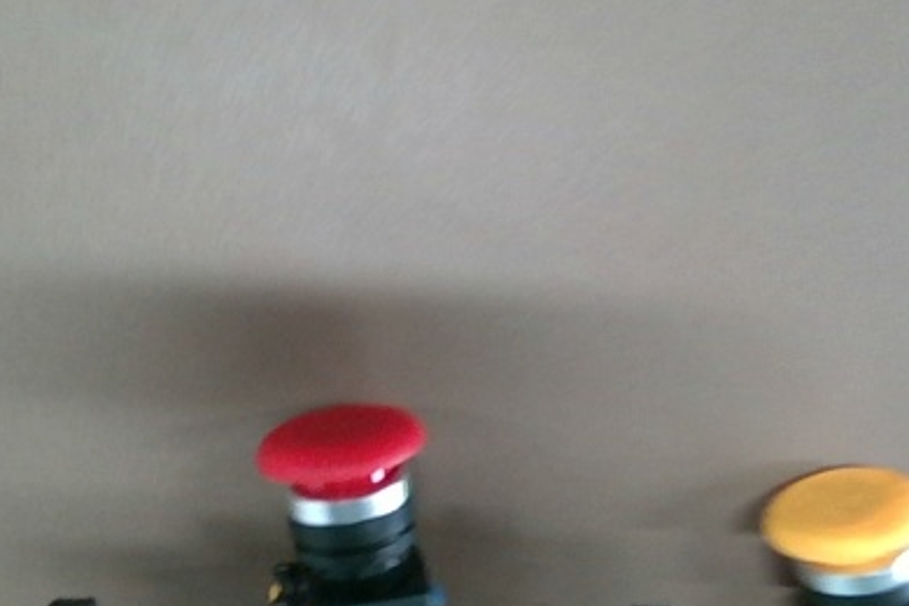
The span of the red button from edge to edge is 4 cm.
The depth of the red button is 20 cm.
